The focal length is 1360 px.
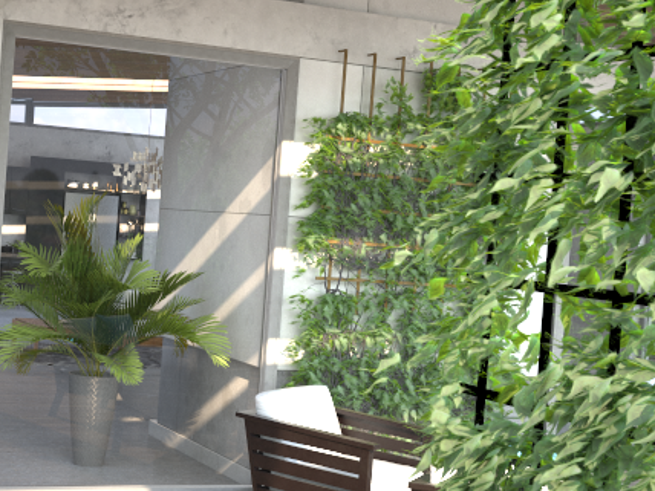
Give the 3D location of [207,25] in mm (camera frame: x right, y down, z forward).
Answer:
(-707, -1294, 7942)

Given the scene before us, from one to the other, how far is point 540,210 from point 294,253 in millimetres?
5831

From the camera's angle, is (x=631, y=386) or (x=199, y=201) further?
(x=199, y=201)

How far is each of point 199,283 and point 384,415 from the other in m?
1.44

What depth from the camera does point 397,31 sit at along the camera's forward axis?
8494 mm

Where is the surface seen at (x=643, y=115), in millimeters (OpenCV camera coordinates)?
(528, -218, 2309)

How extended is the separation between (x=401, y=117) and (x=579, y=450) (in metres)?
6.19

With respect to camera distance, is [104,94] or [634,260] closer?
[634,260]

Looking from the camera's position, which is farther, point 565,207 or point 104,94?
point 104,94

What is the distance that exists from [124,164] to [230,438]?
1.78 metres

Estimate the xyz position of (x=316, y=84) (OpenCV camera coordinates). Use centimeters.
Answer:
(-7, -98, 831)

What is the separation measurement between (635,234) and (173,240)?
5829 millimetres

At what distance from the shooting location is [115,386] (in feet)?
25.7

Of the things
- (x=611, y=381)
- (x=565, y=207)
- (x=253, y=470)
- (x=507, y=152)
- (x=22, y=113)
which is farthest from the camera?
(x=22, y=113)

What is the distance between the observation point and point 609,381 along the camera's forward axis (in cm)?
225

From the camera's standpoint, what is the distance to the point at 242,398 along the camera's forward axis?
26.9 feet

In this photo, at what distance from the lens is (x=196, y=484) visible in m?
8.10

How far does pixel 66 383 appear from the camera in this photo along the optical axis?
25.3ft

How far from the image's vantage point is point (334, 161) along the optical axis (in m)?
8.20

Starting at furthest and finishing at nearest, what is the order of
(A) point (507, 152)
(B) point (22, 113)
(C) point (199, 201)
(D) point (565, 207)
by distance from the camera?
(C) point (199, 201)
(B) point (22, 113)
(A) point (507, 152)
(D) point (565, 207)

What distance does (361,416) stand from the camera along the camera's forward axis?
747cm

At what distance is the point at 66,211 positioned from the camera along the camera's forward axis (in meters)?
7.67

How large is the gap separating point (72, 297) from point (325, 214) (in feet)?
5.25
